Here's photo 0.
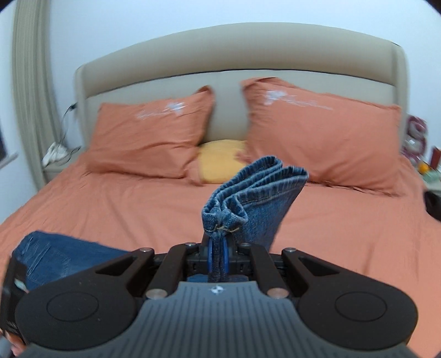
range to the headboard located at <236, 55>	0.748 m.
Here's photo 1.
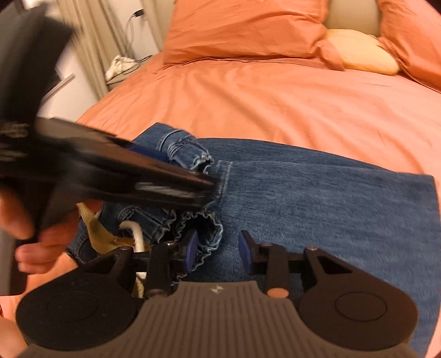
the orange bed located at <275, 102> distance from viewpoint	0.336 m.
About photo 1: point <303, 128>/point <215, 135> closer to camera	Point <303, 128>.
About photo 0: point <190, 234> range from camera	0.527 m.
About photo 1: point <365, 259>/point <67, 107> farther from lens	Point <67, 107>.
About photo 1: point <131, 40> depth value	1.210 m.
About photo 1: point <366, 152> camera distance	0.217 m.
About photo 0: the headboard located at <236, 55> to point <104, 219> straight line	0.833 m.
